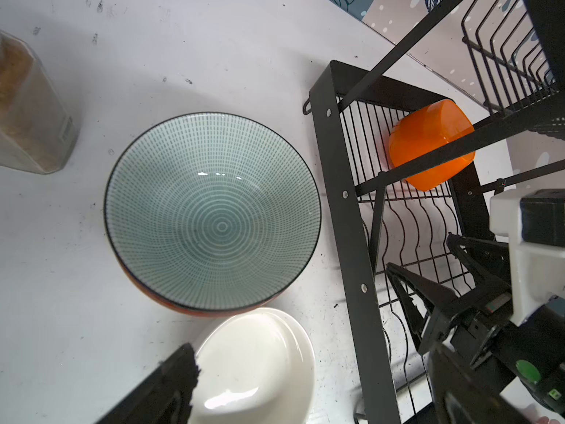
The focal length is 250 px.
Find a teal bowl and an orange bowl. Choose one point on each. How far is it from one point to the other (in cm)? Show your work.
Teal bowl: at (211, 204), depth ≈ 17.6 cm
Orange bowl: at (439, 123), depth ≈ 32.7 cm
Gap across the image ≈ 26.4 cm
Depth gap = 32.7 − 17.6 = 15.1 cm
Distance = √(gap across the image² + depth gap²) = √(26.4² + 15.1²) = 30.4 cm
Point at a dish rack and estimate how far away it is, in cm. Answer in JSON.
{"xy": [558, 84], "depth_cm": 12.9}
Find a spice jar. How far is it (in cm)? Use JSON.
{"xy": [19, 129], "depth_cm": 14.6}
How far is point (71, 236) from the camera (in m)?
0.196
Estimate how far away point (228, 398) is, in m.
0.226
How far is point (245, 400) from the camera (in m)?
0.232
